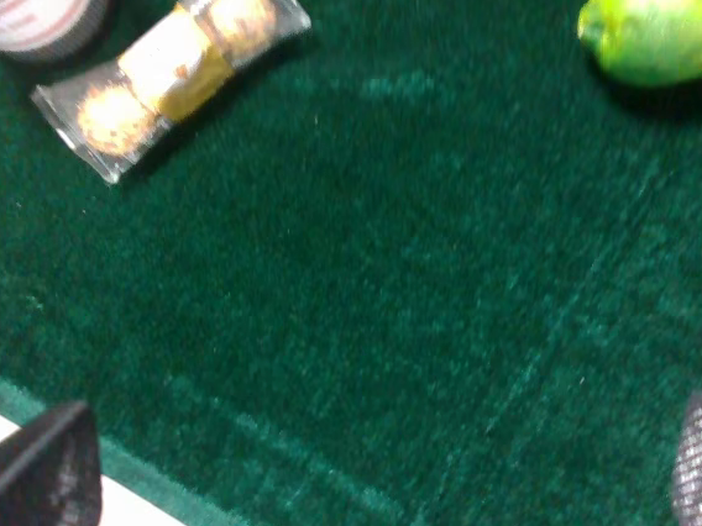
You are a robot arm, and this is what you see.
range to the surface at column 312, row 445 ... 15.8 in
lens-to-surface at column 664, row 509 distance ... 15.5 in
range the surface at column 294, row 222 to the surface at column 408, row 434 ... 5.0 in
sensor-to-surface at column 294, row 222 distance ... 16.0 in
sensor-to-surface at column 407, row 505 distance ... 15.7 in
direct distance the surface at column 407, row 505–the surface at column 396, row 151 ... 7.4 in
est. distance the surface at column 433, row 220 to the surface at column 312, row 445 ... 5.4 in
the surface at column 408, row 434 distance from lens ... 15.8 in
